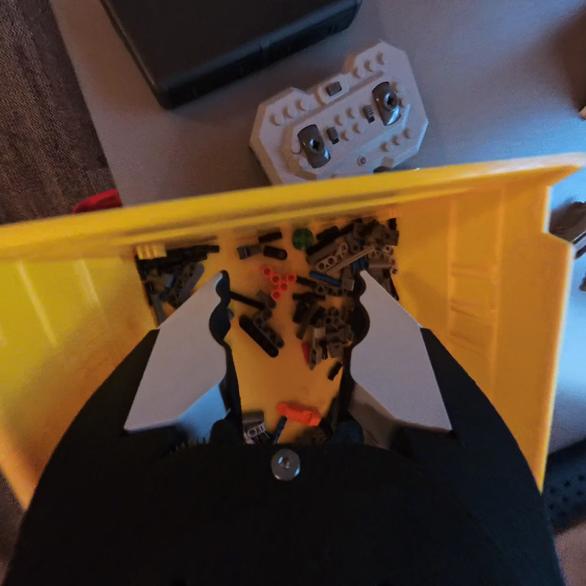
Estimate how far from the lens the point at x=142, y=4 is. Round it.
roughly 12 cm
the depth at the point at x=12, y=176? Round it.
roughly 68 cm
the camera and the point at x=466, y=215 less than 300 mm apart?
yes
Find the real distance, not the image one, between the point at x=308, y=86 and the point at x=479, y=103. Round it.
roughly 14 cm
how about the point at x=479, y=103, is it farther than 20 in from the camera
no
